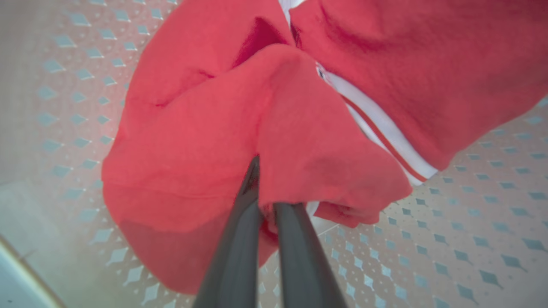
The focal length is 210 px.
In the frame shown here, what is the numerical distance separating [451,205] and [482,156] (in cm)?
3.7

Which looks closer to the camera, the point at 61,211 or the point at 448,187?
the point at 61,211

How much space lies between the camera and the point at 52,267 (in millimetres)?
80

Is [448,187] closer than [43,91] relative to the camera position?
No

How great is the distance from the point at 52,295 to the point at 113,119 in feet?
0.336

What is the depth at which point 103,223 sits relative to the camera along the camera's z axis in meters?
0.107

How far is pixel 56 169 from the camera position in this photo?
0.325 feet

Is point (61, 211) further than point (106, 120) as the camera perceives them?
No

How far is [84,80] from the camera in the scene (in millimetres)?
115

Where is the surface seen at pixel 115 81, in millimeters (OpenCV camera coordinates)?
(-104, -44, 134)

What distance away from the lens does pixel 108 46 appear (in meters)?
0.119

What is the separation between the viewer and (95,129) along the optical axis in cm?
12.5

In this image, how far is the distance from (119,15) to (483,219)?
22.4 cm

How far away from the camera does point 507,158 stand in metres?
0.110

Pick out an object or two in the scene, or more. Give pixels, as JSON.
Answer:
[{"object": "red clothing", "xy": [205, 141]}]

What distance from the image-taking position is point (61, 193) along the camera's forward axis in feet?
0.320

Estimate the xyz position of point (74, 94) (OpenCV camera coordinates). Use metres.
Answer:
(-0.112, -0.030, 0.112)

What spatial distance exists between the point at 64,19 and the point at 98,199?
0.303 ft
